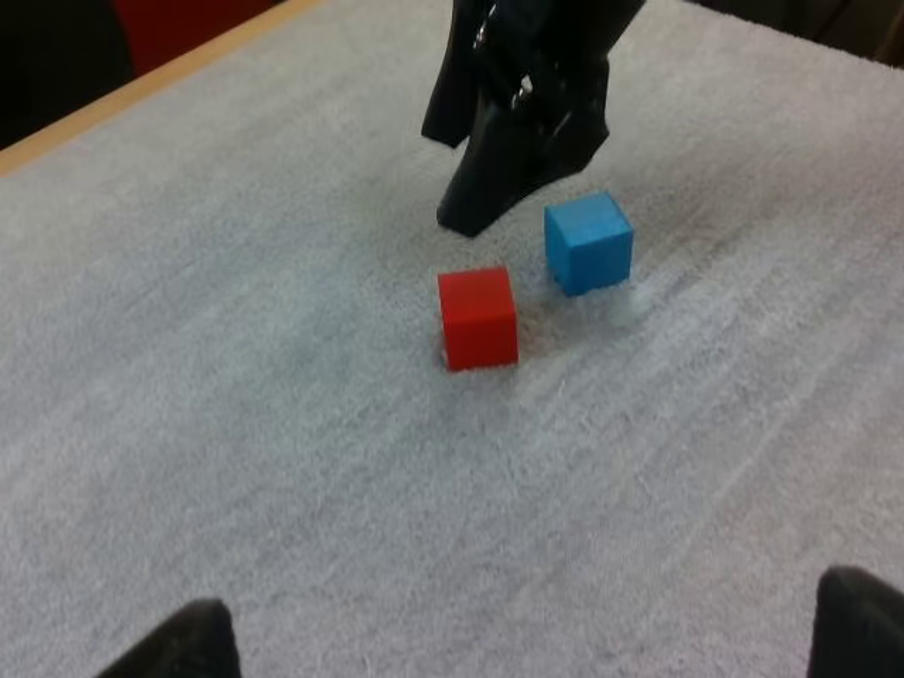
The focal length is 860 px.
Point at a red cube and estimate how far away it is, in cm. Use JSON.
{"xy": [475, 297], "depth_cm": 40.9}
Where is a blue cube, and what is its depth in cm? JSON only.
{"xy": [588, 229], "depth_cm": 43.2}
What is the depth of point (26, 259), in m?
0.510
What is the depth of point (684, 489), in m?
0.376
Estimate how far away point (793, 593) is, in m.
0.342
